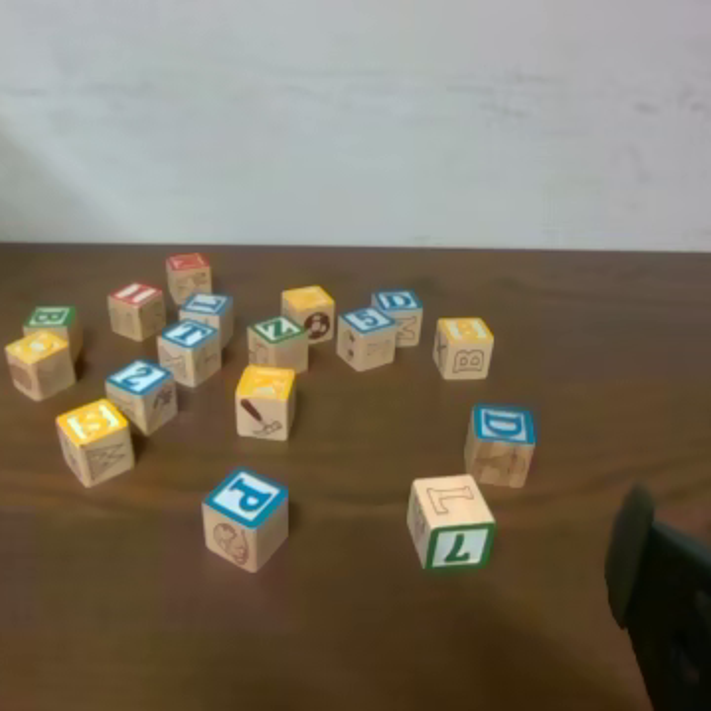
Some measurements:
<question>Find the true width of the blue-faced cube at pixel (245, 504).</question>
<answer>Something like 4.2 cm.</answer>
